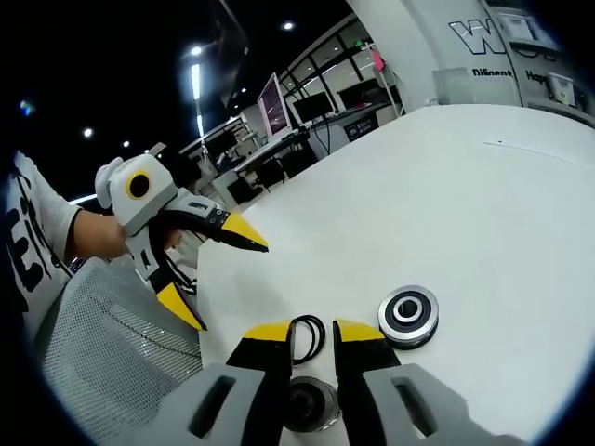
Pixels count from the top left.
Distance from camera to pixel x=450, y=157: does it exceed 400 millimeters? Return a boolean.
False
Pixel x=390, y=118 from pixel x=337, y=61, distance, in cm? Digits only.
195.4
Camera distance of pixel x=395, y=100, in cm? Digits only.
186.0
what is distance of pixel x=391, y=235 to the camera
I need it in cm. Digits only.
19.9
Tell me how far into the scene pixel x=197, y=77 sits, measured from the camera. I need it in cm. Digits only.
190.4
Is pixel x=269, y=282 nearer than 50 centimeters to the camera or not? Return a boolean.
True
